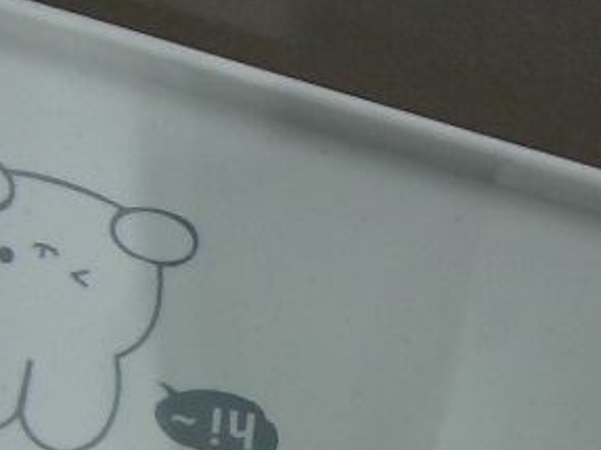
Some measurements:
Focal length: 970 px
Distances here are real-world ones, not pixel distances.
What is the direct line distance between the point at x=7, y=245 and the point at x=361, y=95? approximately 85 mm
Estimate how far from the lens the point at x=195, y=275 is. approximately 211 mm
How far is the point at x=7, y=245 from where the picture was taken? approximately 217 mm
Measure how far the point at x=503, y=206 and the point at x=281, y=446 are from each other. approximately 73 mm
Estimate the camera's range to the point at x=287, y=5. approximately 200 mm
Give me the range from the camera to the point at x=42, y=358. approximately 221 mm
